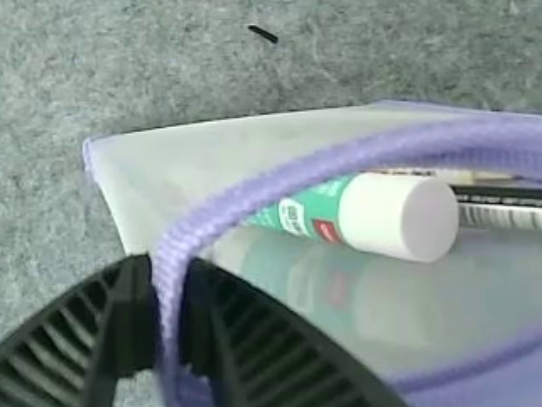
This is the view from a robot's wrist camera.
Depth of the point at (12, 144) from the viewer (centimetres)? 31.2
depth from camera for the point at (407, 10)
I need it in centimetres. 31.4
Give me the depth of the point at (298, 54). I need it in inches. 12.4
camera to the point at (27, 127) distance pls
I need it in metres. 0.312
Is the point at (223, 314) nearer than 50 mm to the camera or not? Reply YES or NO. NO
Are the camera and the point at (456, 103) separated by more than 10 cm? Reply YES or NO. YES
